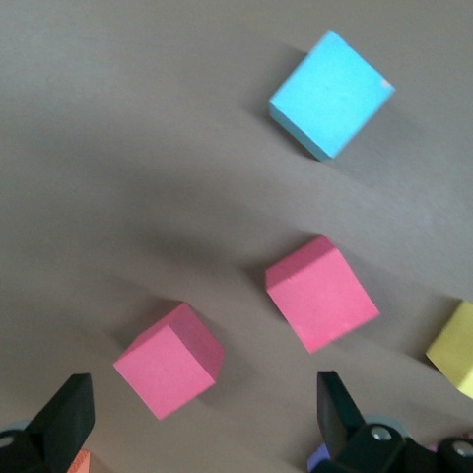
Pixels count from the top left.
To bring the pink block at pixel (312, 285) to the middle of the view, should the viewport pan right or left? right
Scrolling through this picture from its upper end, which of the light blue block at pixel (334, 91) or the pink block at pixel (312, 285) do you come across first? the light blue block
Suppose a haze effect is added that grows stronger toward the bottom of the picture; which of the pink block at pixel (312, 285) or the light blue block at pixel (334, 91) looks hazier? the pink block
